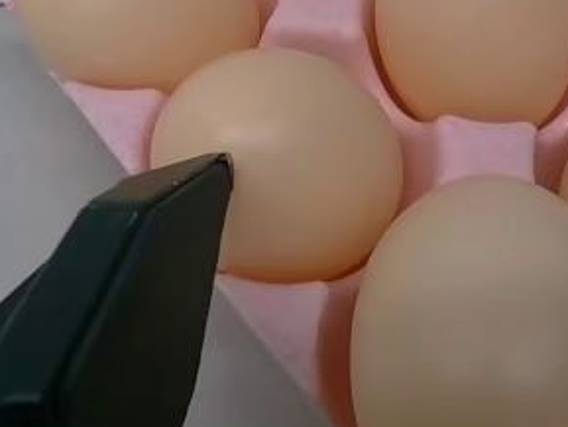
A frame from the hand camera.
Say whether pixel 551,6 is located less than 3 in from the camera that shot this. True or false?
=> False
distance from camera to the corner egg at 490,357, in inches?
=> 3.4 in
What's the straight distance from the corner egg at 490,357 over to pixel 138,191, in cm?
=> 4.2 cm
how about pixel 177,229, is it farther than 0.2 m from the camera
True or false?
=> False
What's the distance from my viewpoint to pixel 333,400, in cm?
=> 11.1 cm
